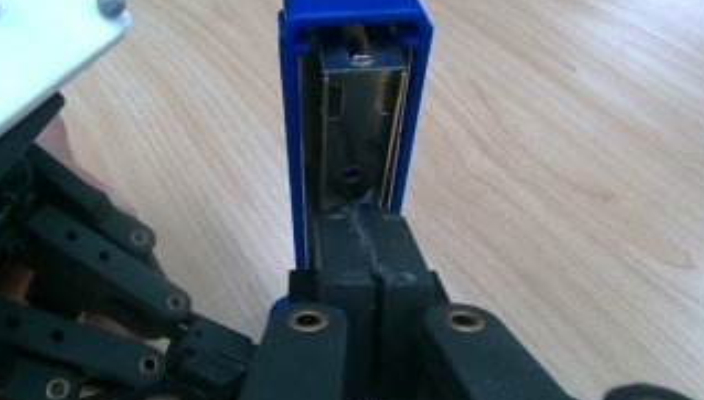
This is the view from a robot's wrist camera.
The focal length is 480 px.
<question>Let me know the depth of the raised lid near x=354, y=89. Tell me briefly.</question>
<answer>Around 8.7 centimeters.</answer>
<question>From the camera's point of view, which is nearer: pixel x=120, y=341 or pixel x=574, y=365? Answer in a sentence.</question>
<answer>I'd say pixel x=120, y=341.</answer>
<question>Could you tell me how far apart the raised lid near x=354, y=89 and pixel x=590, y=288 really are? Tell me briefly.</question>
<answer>roughly 16.1 centimeters</answer>
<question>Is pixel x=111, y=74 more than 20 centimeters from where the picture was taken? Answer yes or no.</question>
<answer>Yes.</answer>
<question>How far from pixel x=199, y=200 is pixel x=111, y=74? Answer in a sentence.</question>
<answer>My estimate is 11.3 centimeters.</answer>
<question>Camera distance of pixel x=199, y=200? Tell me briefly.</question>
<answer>About 22.0 centimeters from the camera.</answer>
